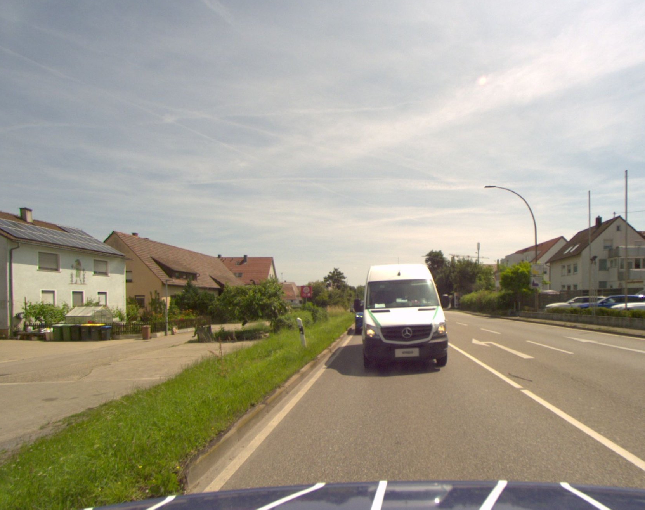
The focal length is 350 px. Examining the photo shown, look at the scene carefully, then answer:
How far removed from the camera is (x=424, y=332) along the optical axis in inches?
282

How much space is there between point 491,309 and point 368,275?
2835cm

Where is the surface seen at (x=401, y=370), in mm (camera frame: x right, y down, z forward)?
(1948, 2759, 8031)

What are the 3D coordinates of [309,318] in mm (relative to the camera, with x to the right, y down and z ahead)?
(-680, 4580, 25253)

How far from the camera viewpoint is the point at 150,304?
4315cm

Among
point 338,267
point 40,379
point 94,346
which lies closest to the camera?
point 40,379

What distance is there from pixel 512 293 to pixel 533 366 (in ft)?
77.0

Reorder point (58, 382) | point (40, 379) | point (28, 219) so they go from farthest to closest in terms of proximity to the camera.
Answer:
1. point (28, 219)
2. point (40, 379)
3. point (58, 382)

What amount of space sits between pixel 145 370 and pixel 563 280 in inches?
2062

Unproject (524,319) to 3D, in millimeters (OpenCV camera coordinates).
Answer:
(13342, 4136, 20920)

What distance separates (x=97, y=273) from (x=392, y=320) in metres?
34.0

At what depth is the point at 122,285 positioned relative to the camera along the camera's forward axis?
37209mm

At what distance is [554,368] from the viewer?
7.08m

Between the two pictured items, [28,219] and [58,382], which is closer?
[58,382]

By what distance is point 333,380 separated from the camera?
742 cm

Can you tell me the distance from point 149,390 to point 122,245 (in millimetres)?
38975

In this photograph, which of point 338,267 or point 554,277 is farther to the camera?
point 338,267

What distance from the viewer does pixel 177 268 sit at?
153 ft

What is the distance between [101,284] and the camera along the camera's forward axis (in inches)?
1366

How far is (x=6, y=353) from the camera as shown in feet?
68.5

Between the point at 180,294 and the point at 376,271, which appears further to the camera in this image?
the point at 180,294

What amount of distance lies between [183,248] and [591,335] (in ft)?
179

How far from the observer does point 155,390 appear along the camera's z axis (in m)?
8.94
